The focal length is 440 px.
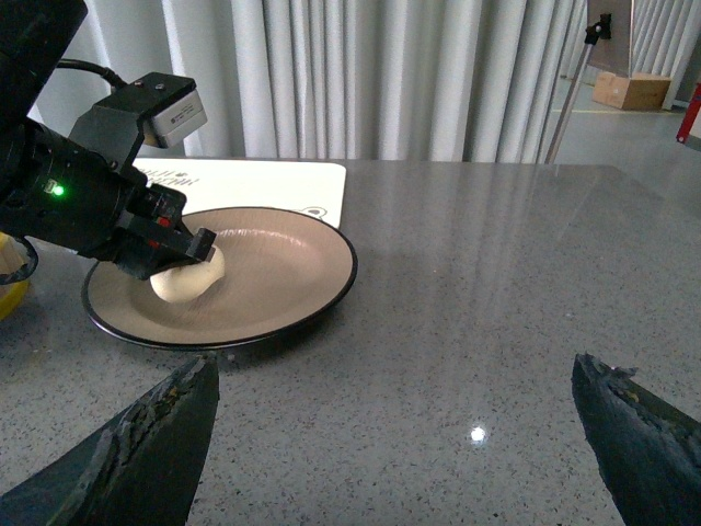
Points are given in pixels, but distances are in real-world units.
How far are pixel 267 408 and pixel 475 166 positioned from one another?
0.636 m

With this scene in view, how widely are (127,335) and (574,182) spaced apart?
70.3 centimetres

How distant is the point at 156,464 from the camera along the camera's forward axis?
0.075m

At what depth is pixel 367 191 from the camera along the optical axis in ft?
2.195

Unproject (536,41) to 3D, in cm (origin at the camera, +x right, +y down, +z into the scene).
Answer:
(29.3, -36.0, 68.4)

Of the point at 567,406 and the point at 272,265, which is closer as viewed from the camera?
the point at 567,406

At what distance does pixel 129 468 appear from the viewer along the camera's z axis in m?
0.067

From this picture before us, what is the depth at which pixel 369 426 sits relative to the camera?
0.288m

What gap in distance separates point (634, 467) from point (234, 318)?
0.322 meters

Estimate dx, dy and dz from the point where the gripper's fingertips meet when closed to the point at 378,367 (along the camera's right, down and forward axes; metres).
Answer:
(0.013, 0.054, 0.237)

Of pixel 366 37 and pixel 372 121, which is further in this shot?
pixel 372 121

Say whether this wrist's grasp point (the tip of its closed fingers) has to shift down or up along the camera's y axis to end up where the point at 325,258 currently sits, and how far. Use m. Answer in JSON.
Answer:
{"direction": "up", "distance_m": 0.032}

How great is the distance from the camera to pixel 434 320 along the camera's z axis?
39.0 centimetres

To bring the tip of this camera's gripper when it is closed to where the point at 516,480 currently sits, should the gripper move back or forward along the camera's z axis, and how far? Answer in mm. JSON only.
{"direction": "forward", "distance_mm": 155}

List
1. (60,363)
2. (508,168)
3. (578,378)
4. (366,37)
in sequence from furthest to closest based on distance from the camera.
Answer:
(508,168), (366,37), (60,363), (578,378)

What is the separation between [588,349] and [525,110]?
52.5cm

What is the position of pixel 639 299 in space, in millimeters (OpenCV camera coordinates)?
(284, 31, 426)

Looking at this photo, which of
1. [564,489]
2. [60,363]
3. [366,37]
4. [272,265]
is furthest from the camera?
[366,37]

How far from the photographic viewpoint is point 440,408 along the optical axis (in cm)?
30.4

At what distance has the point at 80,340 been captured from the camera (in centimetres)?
35.8

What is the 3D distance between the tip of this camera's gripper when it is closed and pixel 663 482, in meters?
0.055

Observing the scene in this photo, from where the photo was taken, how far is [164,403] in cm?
7.8

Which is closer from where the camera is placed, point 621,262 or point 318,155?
point 621,262

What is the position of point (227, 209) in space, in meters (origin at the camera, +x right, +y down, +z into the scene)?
(-0.134, -0.063, 0.472)

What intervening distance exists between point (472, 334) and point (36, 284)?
0.424 meters

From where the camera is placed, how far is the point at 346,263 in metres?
0.380

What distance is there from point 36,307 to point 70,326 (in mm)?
53
